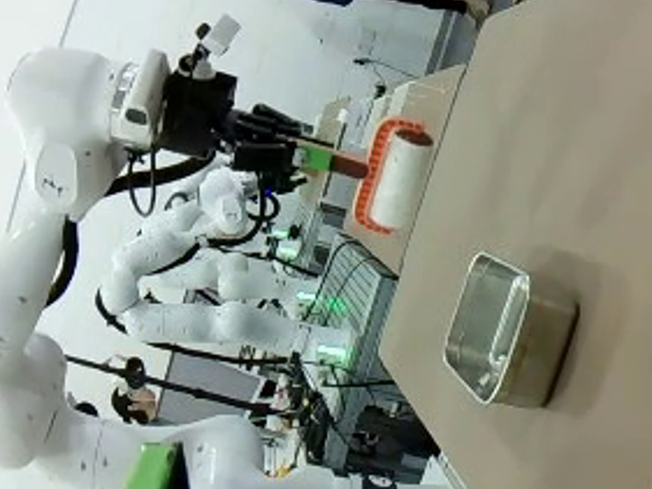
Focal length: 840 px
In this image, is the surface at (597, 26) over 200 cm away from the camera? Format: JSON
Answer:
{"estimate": false}
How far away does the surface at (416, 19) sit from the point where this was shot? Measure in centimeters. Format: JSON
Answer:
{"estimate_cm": 498.6}
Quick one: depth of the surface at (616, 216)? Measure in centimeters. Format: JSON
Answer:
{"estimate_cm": 70.9}
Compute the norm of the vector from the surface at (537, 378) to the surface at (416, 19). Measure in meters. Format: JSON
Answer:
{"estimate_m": 4.533}
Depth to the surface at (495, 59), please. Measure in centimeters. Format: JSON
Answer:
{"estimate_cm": 122.6}
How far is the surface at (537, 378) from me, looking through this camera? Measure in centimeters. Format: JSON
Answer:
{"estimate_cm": 72.2}
